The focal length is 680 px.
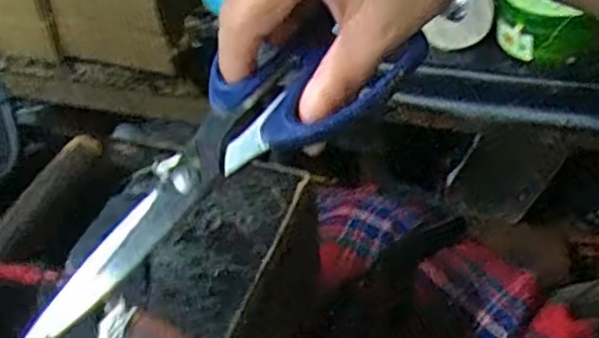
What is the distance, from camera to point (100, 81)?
1130 millimetres

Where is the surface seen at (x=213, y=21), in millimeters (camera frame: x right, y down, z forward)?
(-93, -160, 724)

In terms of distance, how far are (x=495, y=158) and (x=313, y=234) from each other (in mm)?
541

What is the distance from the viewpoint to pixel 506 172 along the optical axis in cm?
91.7

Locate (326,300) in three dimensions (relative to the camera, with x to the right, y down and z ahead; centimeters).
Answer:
(1.9, 9.4, 49.6)

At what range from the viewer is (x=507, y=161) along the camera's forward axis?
90.8 cm

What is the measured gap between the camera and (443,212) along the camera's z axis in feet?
1.77

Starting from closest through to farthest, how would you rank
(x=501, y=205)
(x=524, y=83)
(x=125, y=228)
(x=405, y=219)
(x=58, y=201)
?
1. (x=125, y=228)
2. (x=58, y=201)
3. (x=405, y=219)
4. (x=524, y=83)
5. (x=501, y=205)

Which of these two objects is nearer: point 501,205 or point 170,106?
point 501,205

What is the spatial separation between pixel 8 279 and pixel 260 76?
0.13 meters

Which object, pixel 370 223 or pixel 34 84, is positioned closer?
pixel 370 223

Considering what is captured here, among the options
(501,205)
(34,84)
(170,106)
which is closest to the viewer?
(501,205)

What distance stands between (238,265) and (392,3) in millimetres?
155

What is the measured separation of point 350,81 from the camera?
26.2 centimetres

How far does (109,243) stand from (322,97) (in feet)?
0.32

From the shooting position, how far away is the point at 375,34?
25.6cm

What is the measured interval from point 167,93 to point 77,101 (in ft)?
0.78

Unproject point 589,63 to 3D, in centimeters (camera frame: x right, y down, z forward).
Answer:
(24.5, -9.0, 58.9)

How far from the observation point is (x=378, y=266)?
50.7 centimetres

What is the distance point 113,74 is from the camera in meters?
1.08

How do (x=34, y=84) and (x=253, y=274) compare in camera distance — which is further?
(x=34, y=84)

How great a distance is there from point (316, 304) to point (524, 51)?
11.82 inches

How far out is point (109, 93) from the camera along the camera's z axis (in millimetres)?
1144
